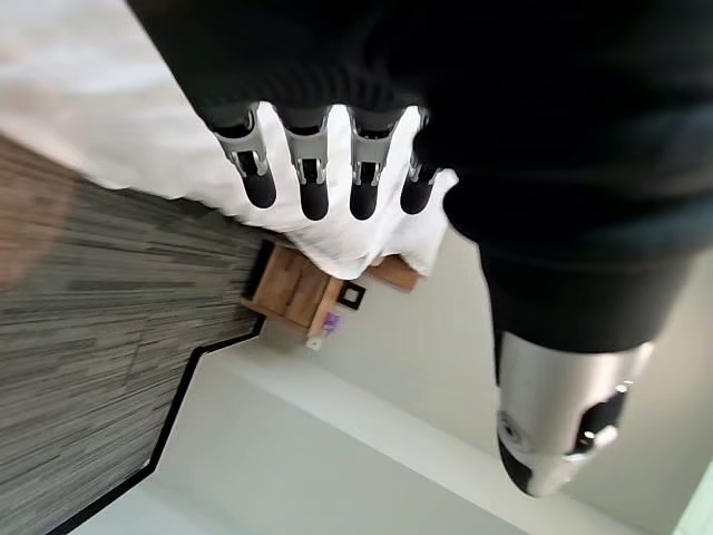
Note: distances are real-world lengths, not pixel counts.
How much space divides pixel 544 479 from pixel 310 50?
0.526ft

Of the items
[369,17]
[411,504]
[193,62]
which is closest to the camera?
[369,17]

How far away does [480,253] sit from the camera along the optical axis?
0.302 feet

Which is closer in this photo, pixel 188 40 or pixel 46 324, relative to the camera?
pixel 188 40

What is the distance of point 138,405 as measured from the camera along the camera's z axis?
53.83 inches

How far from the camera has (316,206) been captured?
189 mm

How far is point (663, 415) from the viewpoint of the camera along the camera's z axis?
176.2 cm

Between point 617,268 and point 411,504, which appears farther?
point 411,504

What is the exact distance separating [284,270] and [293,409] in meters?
0.666

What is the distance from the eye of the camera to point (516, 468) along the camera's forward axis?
13.9cm

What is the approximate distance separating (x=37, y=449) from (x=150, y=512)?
2.055 ft

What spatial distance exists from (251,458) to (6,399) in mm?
894

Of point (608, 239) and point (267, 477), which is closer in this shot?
point (608, 239)

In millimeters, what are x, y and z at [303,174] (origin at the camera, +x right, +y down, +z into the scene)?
(-29, -54, 167)

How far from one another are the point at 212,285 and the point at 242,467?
2.624 feet

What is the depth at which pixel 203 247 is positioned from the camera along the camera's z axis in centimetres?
133.1

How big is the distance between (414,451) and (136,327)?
1.213 m

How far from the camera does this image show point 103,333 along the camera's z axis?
106.6cm

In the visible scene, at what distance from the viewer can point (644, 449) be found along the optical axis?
5.809ft

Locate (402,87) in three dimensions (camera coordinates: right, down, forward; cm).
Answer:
(0.8, -4.2, 7.3)

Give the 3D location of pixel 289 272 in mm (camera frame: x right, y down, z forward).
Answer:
(-371, -75, 1737)

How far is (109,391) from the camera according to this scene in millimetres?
1192

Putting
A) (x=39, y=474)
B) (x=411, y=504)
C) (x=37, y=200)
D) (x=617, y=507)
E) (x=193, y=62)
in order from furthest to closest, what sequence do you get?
(x=617, y=507) → (x=411, y=504) → (x=39, y=474) → (x=37, y=200) → (x=193, y=62)
